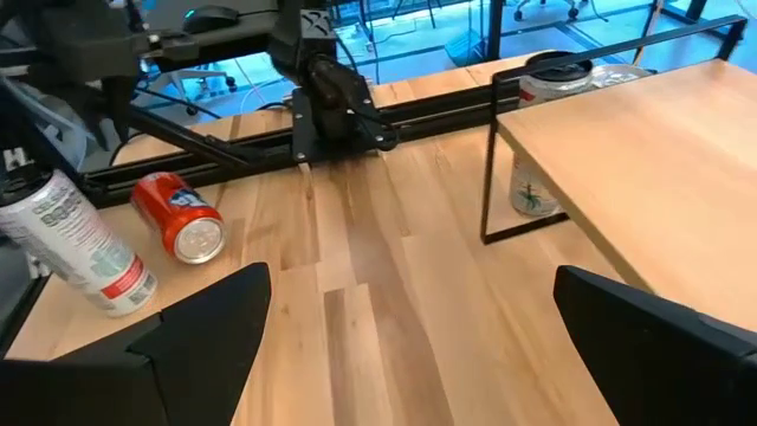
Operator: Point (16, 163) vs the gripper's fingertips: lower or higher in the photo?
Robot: higher
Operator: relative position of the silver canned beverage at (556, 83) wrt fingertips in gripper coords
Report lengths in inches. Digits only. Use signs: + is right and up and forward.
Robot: 5.0, 1.8, 9.1
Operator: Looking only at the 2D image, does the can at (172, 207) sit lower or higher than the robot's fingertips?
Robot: higher
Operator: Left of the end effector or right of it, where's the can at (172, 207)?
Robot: left
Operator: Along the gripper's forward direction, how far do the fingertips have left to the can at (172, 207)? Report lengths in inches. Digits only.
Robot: 11.0
